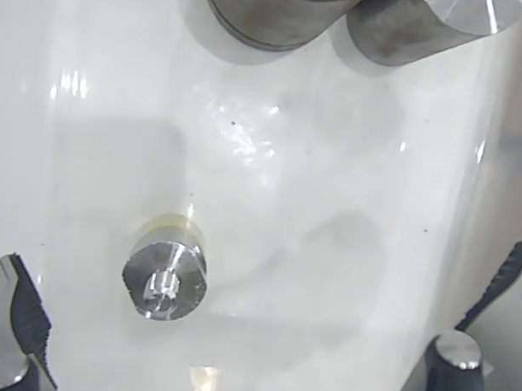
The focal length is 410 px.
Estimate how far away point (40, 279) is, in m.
0.162
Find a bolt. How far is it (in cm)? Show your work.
Pixel: (163, 282)
Edge pixels: (121, 273), (205, 262)
Size in pixels = sqrt((205 - 121)^2 + (273 - 262)^2) = 85 px
Physical size ≈ 2.4 cm
Depth = focal length * physical size / size in pixels = 410 * 2.4 / 85 = 11.6 cm
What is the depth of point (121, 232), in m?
0.162
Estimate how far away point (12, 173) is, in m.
0.151
